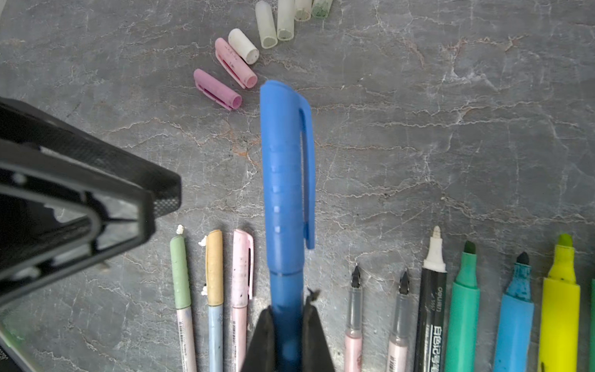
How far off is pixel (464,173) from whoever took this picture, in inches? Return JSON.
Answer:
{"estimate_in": 7.3}
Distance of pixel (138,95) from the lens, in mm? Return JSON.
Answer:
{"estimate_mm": 282}
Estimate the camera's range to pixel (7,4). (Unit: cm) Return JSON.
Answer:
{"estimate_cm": 38.3}
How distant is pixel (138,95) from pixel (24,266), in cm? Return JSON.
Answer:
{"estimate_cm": 25.6}
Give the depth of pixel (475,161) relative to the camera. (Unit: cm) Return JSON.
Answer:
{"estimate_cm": 18.5}
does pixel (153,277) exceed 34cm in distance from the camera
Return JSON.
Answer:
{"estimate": false}
